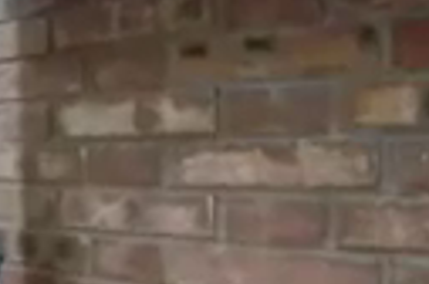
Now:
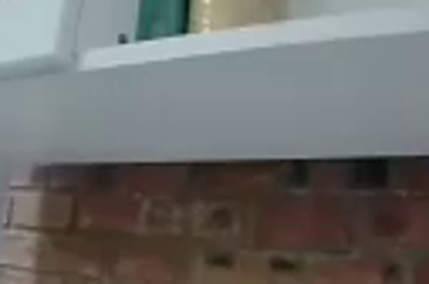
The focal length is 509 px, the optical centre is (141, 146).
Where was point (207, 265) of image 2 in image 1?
[182, 58]
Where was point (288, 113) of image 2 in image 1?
out of view
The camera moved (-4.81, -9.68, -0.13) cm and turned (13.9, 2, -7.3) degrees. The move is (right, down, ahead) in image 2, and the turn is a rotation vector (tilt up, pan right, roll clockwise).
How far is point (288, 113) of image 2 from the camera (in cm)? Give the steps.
Same point in image 1: out of view, so can't triangulate
Estimated depth: about 38.9 cm
